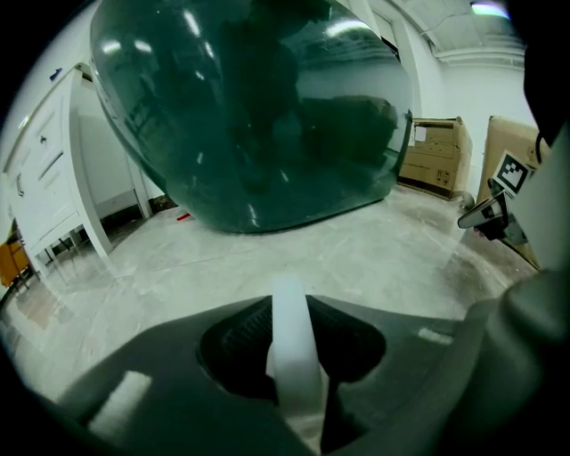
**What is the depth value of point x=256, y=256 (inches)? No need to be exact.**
9 inches

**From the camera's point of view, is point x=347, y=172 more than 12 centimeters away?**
yes

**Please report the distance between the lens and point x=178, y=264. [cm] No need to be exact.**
22 centimeters

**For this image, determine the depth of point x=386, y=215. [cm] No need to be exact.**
37 centimeters

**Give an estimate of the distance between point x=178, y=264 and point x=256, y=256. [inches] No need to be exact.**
6 inches

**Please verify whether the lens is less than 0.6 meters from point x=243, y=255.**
yes

